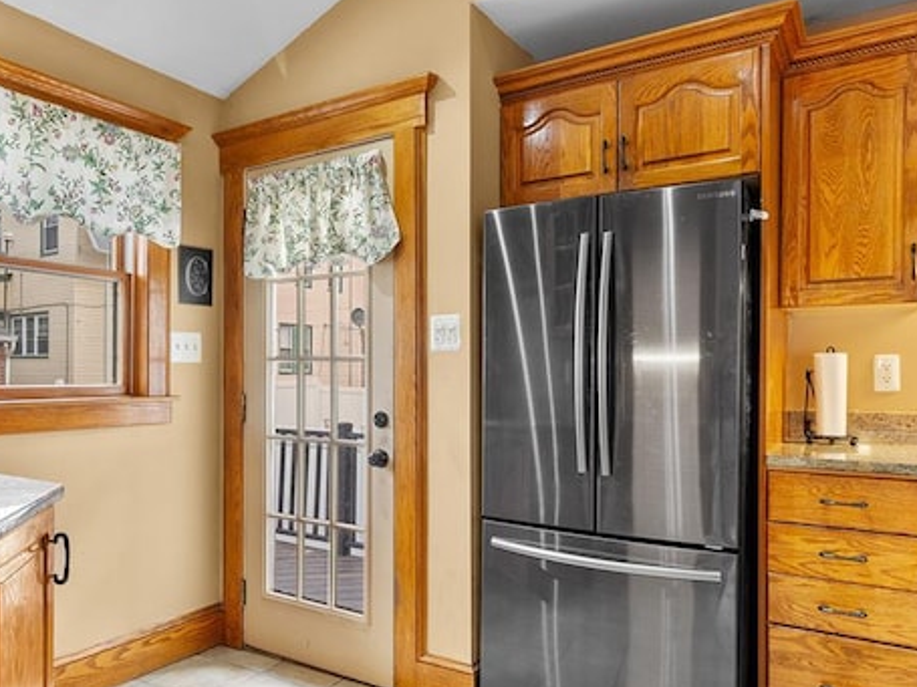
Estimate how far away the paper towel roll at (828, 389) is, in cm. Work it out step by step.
Edges: (830, 350), (830, 438)
True span ~ 29.4 cm
Apparent span = 438 - 350 = 88 px
Focal length ~ 730 px
Distance from the camera = focal length * true span / apparent span = 730 * 29.4 / 88 = 243.9 cm
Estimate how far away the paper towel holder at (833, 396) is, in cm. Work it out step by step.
Edges: (830, 346), (830, 444)
True span ~ 34.7 cm
Apparent span = 444 - 346 = 98 px
Distance from the camera = focal length * true span / apparent span = 730 * 34.7 / 98 = 258.5 cm
